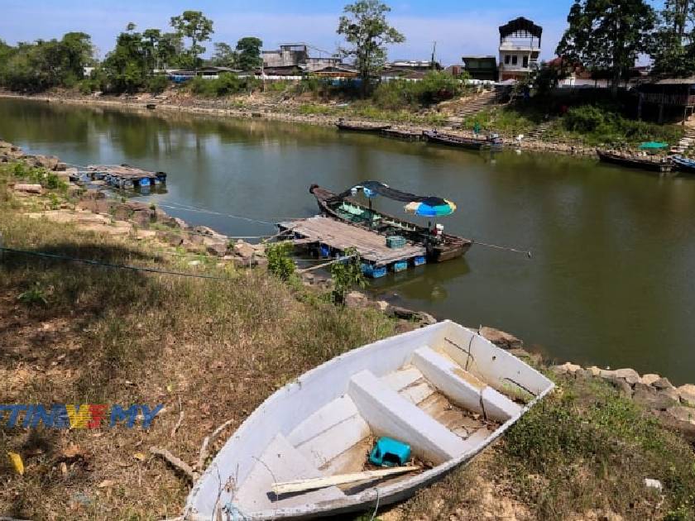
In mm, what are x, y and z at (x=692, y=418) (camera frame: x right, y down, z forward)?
(4913, 2242, 7529)

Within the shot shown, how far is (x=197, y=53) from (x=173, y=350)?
69714 mm

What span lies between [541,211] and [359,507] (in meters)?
19.3

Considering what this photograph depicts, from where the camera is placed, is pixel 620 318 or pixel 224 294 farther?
pixel 620 318

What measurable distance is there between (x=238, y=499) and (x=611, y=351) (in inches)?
358

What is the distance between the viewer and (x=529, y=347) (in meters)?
11.2

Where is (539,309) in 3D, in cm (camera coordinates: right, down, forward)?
(463, 119, 1300)

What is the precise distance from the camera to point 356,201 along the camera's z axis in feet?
71.5

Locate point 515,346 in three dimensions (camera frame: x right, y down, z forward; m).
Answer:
(3.25, 1.66, 10.45)

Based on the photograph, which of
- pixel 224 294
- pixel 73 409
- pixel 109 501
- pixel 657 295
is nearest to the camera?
pixel 109 501

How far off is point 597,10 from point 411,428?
39089 mm

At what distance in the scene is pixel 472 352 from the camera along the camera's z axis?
761cm

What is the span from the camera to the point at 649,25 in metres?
34.7

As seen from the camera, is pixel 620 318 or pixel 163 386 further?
pixel 620 318

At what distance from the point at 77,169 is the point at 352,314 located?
70.9ft

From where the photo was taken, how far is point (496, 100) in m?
44.3

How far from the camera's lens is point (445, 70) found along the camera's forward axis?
54.8 m

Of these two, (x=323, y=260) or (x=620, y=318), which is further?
(x=323, y=260)

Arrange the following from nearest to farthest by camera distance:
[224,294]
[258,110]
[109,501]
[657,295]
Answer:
[109,501] → [224,294] → [657,295] → [258,110]

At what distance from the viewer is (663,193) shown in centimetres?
2515

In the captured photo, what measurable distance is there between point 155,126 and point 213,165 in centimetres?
2137

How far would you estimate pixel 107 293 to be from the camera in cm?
766

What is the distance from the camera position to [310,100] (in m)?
56.4
